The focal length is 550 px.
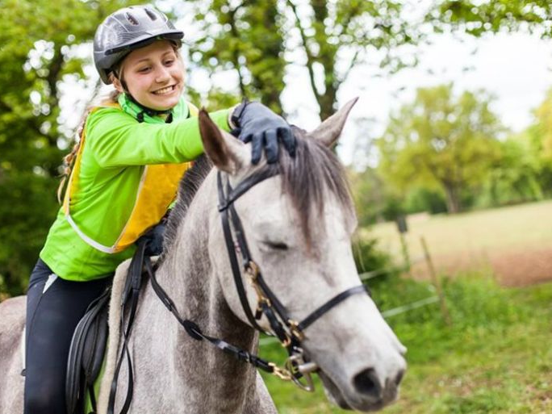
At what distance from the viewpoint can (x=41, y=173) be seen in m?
9.56

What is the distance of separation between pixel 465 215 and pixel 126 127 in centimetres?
5467

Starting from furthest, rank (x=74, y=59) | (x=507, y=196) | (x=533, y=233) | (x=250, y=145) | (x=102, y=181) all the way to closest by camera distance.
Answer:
(x=507, y=196) → (x=533, y=233) → (x=74, y=59) → (x=102, y=181) → (x=250, y=145)

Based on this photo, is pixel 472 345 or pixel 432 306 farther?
pixel 432 306

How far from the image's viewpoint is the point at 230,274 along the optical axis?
207 centimetres

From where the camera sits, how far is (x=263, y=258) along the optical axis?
6.26 ft

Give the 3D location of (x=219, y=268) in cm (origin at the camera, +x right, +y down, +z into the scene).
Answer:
(-22, 24, 212)

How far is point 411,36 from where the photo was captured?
9.32 m

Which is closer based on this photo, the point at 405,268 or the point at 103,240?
the point at 103,240

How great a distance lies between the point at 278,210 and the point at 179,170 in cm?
109

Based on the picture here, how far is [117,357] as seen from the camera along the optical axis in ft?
8.71

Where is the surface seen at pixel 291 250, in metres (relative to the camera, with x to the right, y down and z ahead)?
(0.05, 0.15, 1.84)

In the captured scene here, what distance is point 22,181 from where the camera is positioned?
27.5 ft

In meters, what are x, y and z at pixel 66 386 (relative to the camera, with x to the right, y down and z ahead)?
(-1.05, 0.90, 2.72)

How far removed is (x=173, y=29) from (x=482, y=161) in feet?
187

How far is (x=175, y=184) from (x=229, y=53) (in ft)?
21.3

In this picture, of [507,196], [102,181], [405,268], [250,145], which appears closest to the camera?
[250,145]

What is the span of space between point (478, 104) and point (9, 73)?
53.1 meters

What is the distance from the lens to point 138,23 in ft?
8.95

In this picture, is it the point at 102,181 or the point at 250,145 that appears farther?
the point at 102,181

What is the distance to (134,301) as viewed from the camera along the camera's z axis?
8.83 ft

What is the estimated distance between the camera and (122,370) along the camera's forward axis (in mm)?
2631

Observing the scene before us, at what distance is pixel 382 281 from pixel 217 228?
11049 millimetres
